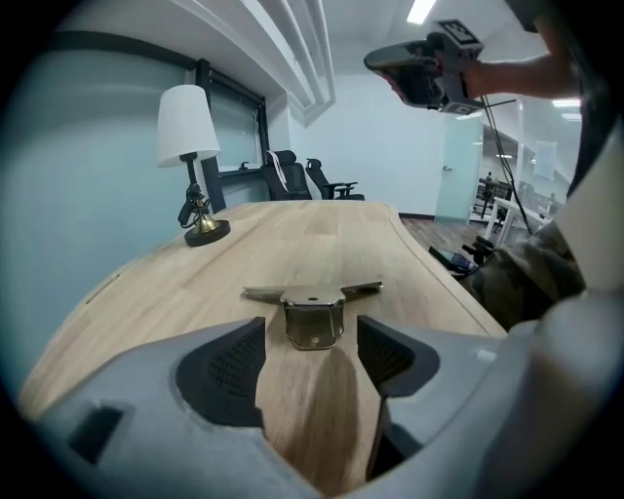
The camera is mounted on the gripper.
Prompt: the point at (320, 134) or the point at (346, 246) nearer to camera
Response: That would be the point at (346, 246).

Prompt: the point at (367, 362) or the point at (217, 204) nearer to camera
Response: That would be the point at (367, 362).

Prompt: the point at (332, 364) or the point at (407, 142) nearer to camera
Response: That would be the point at (332, 364).

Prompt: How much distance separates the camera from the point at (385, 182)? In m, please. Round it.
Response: 2.03 m.

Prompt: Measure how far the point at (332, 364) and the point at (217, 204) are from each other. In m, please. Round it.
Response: Approximately 1.11 m.

